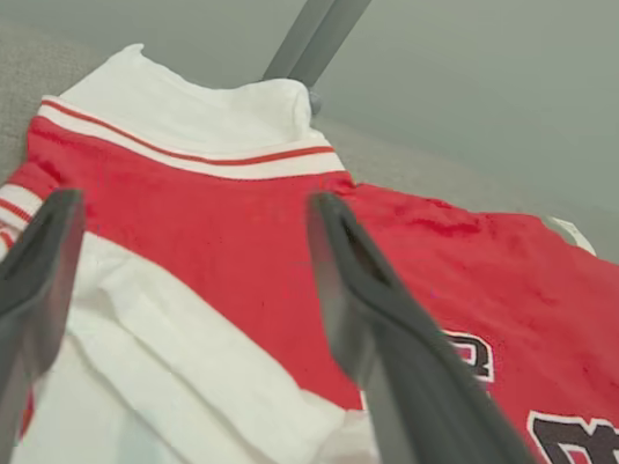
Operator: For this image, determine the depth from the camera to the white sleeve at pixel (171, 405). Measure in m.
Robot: Looks like 0.156 m.
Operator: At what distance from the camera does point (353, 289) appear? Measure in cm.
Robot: Somewhere near 8.6 cm.
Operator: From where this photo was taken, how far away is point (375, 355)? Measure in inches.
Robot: It's about 3.2 in away.
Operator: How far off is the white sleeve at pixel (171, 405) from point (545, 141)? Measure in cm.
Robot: approx 85.1 cm
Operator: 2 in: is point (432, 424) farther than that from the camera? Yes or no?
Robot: Yes.
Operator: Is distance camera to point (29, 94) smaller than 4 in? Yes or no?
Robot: No.
